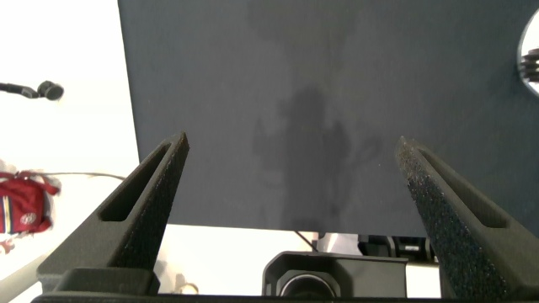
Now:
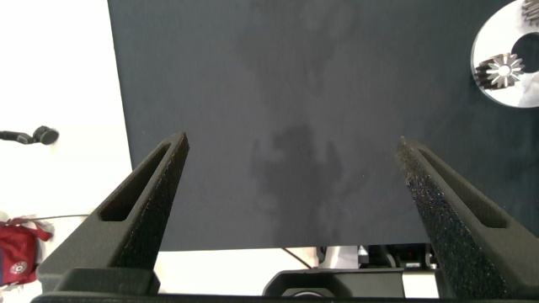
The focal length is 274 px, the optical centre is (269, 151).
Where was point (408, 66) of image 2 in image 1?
[445, 48]
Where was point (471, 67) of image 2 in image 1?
[517, 55]
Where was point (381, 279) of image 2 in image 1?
[384, 268]
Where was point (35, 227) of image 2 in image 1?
[43, 181]
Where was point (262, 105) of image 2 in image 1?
[277, 81]
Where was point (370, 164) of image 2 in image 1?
[387, 153]
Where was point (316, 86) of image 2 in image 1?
[338, 63]
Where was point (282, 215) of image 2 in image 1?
[289, 198]
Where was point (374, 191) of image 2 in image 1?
[388, 181]
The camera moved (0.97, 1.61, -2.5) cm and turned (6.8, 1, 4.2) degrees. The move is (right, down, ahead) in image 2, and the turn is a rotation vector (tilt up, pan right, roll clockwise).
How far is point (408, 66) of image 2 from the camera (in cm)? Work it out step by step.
Same point in image 1: (445, 48)
Lens distortion: small
Corrected for the turn = (445, 48) rotated by (-6.8, -1, -4.2) degrees = (425, 73)
Parallax in x = 425 - 408 = 17 px
Pixels from centre = 425 - 269 = 156 px
Depth = (focal length · move right - pixels from centre · move ahead) / parallax = (274 · 0.97 - 156 · (-2.5)) / 17 = (265.78 - (-390)) / 17 = 655.78 / 17 = 38.6 cm
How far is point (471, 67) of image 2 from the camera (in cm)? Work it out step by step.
Same point in image 1: (517, 55)
Lens distortion: small
Corrected for the turn = (517, 55) rotated by (-6.8, -1, -4.2) degrees = (494, 75)
Parallax in x = 494 - 471 = 23 px
Pixels from centre = 494 - 269 = 225 px
Depth = (focal length · move right - pixels from centre · move ahead) / parallax = (274 · 0.97 - 225 · (-2.5)) / 23 = (265.78 - (-562.5)) / 23 = 828.28 / 23 = 36.0 cm
